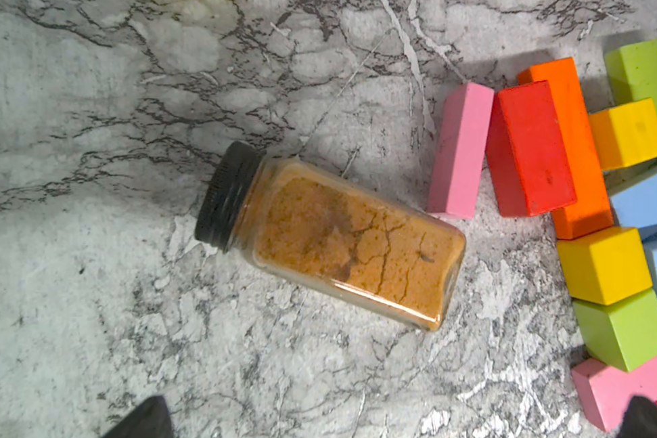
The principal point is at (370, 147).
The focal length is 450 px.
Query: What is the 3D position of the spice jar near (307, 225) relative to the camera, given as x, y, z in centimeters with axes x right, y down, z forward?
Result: (-3.0, 2.3, 17.3)
